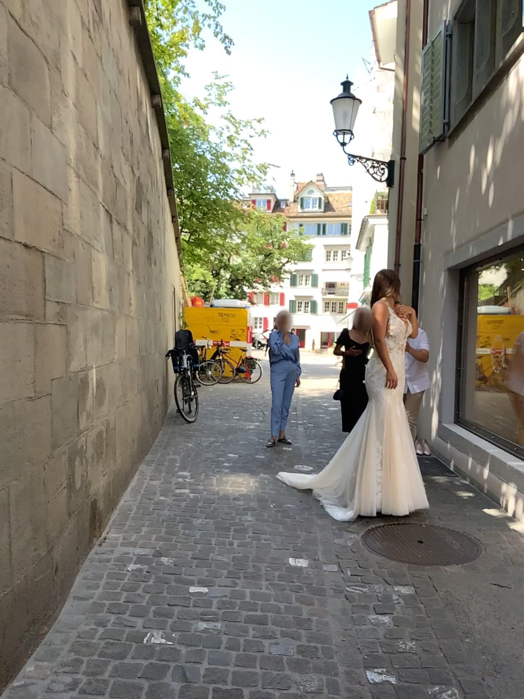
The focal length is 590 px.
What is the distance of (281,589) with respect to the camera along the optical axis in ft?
9.65

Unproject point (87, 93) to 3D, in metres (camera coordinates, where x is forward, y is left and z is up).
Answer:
(3.37, 1.01, 1.46)

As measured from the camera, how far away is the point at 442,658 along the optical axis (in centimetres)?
238

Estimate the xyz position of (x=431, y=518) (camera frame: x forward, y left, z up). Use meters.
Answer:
(4.12, -1.18, -1.20)

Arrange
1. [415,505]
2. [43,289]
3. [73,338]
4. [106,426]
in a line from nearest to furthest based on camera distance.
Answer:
[43,289] < [73,338] < [106,426] < [415,505]

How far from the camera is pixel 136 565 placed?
10.2 ft

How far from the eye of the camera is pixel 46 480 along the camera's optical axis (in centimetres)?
250

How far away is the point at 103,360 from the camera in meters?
3.74

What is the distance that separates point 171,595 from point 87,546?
2.26 feet

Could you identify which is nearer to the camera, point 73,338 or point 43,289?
point 43,289

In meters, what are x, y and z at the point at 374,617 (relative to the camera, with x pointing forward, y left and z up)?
(2.70, -0.51, -1.24)

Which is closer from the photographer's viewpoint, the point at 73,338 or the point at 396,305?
the point at 73,338

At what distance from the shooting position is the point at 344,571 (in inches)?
127

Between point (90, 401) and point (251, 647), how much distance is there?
5.31 ft

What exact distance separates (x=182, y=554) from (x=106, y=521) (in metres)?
0.65

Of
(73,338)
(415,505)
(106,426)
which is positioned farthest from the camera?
(415,505)

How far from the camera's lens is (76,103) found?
310 cm

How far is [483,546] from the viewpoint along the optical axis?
141 inches

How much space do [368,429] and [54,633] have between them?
8.67ft

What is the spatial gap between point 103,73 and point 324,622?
3.60 meters

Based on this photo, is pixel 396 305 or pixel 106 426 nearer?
pixel 106 426

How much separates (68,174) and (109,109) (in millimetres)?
1484

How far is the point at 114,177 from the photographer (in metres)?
4.27
